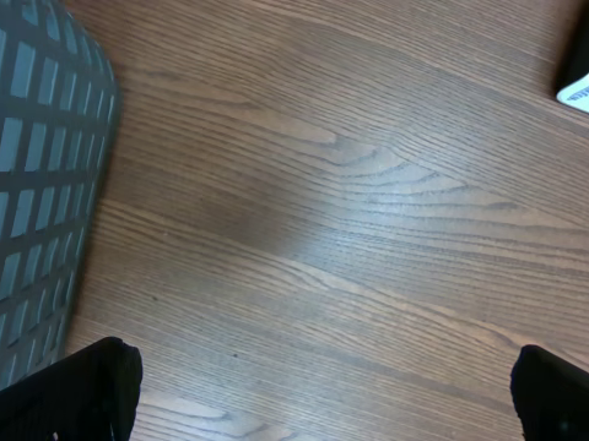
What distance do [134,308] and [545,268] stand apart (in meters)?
0.395

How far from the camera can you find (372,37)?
35.1cm

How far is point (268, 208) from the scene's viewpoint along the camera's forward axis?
366 millimetres

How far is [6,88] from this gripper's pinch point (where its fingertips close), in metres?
0.185

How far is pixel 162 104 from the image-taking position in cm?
35.5

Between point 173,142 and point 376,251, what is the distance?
208 mm

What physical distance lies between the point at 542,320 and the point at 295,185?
0.282 metres

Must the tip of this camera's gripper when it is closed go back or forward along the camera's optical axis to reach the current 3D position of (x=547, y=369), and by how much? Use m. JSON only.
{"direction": "back", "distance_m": 0.017}

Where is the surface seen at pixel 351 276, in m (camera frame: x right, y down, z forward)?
(0.054, 0.053, 0.373)

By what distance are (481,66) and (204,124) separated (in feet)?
0.845

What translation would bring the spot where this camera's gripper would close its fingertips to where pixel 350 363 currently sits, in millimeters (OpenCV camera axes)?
(49, 105, 288)

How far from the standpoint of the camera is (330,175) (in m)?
0.363

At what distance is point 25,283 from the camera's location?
24.7 centimetres

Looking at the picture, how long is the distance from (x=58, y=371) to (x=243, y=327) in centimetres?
31.0

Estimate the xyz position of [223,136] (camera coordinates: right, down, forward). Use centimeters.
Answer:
(-6.2, -7.4, 35.8)

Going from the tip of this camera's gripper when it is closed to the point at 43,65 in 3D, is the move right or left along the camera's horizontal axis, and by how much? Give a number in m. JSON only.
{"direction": "left", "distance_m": 0.131}

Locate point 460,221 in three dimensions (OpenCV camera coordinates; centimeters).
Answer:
(15.8, 0.1, 36.9)

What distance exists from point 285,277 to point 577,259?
28.9 centimetres

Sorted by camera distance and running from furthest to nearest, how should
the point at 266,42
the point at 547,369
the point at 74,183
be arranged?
the point at 266,42, the point at 74,183, the point at 547,369

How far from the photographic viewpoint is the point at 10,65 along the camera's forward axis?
18.3 cm

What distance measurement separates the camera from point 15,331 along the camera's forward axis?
9.86 inches

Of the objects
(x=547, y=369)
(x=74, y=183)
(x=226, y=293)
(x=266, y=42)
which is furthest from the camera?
(x=226, y=293)

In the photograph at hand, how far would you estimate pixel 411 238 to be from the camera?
37.0 cm

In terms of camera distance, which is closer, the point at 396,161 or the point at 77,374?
the point at 77,374

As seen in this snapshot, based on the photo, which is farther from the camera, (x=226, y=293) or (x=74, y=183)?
(x=226, y=293)

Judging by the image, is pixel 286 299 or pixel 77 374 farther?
pixel 286 299

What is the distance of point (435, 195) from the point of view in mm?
366
